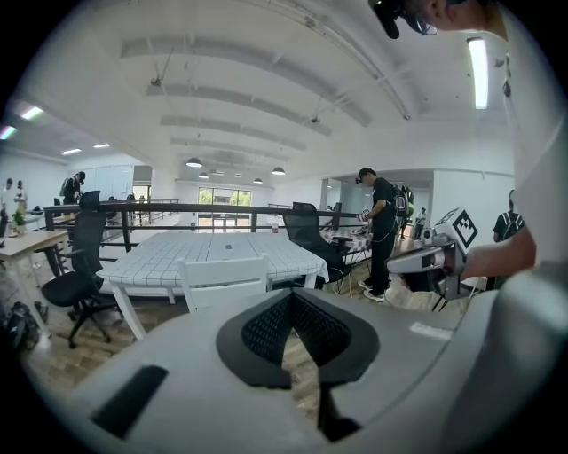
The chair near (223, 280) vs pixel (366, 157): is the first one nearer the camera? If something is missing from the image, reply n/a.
Yes
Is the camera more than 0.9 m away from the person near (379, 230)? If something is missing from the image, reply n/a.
Yes
